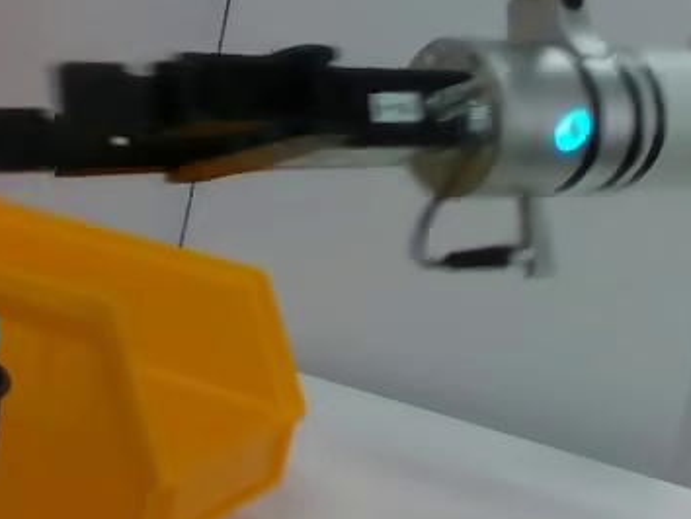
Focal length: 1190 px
point x=55, y=223 distance from viewpoint = 584 millimeters
the yellow bin at x=88, y=371 depth value = 446 millimeters
Euclidean distance point x=682, y=354 to the yellow bin at x=88, y=371 = 496 millimeters
distance camera to point x=600, y=488 = 733 millimeters
point x=682, y=354 depth (from camera) = 818 millimeters
point x=592, y=465 observed depth = 784 millimeters
which farther point x=658, y=225 or point x=264, y=484 = Point x=658, y=225
